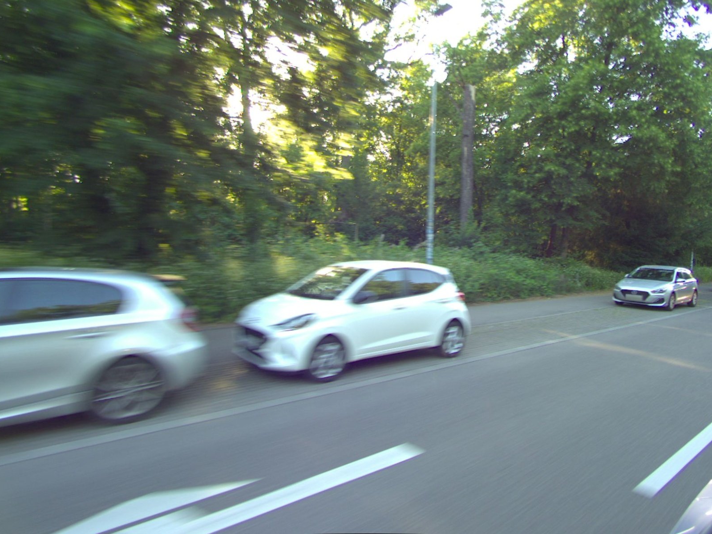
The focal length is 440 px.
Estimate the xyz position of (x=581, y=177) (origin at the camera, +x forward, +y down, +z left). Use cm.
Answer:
(1952, -386, -1017)

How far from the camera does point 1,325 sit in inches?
145

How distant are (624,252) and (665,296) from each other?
1102 cm

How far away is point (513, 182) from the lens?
2306 cm

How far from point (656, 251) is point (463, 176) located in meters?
13.4

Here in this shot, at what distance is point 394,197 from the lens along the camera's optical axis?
30798 mm

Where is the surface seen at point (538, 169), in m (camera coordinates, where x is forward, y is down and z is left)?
(20.69, -4.44, -8.67)

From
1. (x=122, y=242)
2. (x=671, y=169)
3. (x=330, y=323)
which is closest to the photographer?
(x=330, y=323)

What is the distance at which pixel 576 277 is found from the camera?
20689mm

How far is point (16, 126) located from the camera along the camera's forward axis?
6.98 m

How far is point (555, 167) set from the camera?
21208 millimetres

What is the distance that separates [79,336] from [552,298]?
51.7 feet

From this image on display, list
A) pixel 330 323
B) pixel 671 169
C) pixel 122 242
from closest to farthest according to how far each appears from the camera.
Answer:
pixel 330 323, pixel 122 242, pixel 671 169

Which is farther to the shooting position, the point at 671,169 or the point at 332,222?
the point at 332,222

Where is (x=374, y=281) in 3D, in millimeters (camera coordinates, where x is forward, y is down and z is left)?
(6233, 196, -262)

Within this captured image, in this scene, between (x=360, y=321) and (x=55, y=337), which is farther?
(x=360, y=321)

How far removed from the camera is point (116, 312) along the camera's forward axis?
168 inches

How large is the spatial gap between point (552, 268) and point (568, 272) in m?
1.53

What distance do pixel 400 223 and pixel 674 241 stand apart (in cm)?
1633

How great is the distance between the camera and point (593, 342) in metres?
8.26

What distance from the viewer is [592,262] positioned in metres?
25.4

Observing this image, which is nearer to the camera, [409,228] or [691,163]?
[691,163]

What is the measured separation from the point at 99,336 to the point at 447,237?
19.1 m
